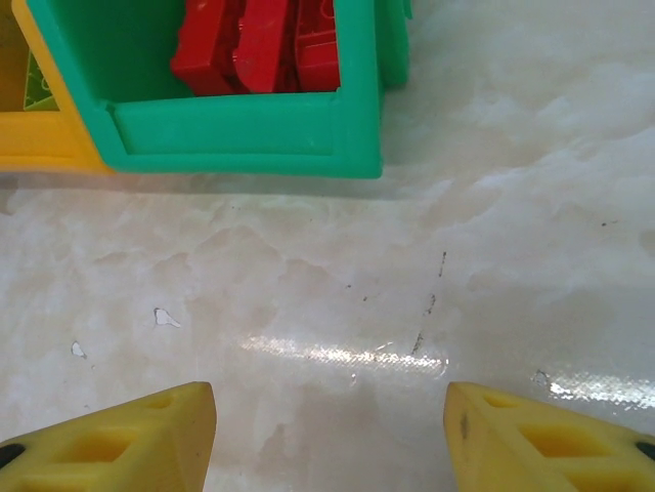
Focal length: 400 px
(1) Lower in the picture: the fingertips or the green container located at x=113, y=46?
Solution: the fingertips
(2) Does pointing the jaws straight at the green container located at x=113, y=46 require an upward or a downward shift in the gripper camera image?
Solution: up
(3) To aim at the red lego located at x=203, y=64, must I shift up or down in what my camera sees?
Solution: up
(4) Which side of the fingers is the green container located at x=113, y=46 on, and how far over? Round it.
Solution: left 9 cm
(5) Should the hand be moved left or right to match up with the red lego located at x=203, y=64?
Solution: left
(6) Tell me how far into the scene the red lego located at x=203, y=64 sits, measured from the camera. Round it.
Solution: 16 cm
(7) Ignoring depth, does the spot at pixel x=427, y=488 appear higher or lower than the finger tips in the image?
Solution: lower
